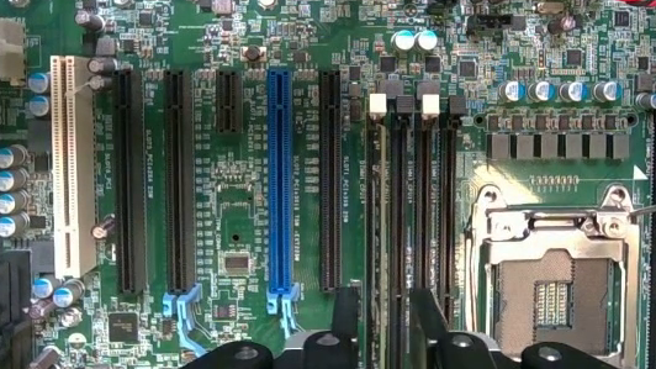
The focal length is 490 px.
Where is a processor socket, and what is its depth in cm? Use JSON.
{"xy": [560, 280], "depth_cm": 20.7}
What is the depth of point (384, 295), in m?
0.205
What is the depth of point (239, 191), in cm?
20.3
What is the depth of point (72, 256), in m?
0.186
